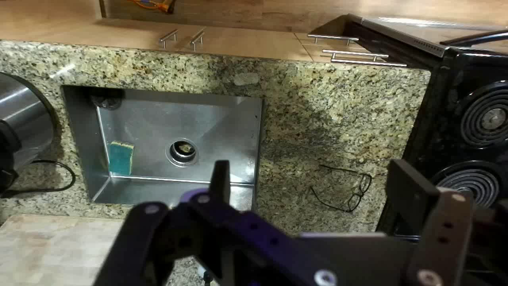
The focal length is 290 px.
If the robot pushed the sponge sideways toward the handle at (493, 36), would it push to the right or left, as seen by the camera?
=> Right
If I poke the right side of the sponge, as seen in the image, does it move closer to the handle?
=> No
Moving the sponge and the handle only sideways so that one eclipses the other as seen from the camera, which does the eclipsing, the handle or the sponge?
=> The handle
